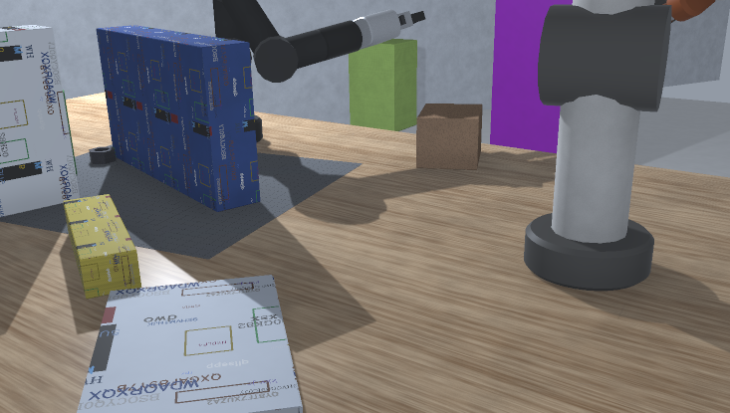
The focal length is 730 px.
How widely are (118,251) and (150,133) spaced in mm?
333

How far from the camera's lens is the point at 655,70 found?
53.6 cm

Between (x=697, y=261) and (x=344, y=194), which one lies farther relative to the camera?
(x=344, y=194)

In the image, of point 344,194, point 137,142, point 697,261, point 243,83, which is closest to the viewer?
point 697,261

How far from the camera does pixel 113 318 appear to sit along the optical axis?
540 mm

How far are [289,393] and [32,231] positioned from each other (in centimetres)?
44.3

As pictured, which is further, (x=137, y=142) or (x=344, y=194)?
(x=137, y=142)

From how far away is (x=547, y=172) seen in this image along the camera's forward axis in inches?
36.22

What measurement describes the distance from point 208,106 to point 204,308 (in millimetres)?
279

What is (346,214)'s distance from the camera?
30.97 inches

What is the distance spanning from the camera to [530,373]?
484 mm

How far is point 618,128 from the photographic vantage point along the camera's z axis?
0.575 meters

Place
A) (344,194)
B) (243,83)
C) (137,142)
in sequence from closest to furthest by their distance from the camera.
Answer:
1. (243,83)
2. (344,194)
3. (137,142)

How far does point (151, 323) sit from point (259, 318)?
7.9 cm

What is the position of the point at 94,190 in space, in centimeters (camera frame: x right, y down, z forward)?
(-33.3, -2.0, 88.4)

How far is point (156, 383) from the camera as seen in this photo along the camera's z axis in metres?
0.456

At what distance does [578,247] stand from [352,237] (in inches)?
8.84

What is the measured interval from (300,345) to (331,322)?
0.040m

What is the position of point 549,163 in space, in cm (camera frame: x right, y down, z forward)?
(24.1, -5.6, 95.8)

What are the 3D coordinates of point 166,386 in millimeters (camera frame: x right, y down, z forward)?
(-125, 113, 453)

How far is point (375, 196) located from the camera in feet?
2.765

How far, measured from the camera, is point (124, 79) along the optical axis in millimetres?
933
